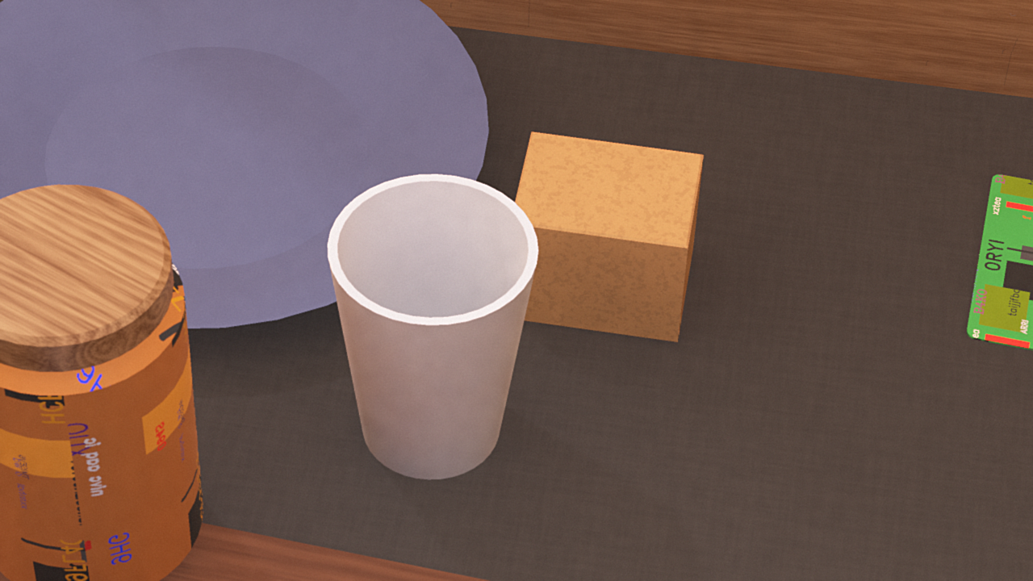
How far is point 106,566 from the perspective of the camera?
0.833 m

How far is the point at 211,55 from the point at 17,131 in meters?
0.085

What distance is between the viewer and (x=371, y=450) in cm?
90.0

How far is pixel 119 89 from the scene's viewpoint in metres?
1.016

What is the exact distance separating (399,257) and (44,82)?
0.200 m

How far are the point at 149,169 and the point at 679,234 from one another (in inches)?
8.20

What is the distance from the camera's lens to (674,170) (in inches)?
36.60

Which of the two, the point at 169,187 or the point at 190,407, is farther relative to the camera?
the point at 169,187

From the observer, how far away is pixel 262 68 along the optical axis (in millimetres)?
1026

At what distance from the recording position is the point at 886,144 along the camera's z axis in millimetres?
1014

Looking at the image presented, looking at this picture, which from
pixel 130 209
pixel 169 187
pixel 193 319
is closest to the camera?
pixel 130 209

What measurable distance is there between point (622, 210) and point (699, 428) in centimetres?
7.9

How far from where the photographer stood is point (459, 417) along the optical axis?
2.846ft

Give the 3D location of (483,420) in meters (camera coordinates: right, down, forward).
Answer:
(-0.011, 0.043, 0.877)

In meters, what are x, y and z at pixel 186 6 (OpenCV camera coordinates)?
(-0.129, -0.111, 1.040)

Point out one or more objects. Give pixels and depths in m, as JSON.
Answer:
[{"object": "cup", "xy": [432, 271], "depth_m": 0.892}]

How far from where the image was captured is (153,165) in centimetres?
98.8

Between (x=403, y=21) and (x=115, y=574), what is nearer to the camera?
(x=115, y=574)
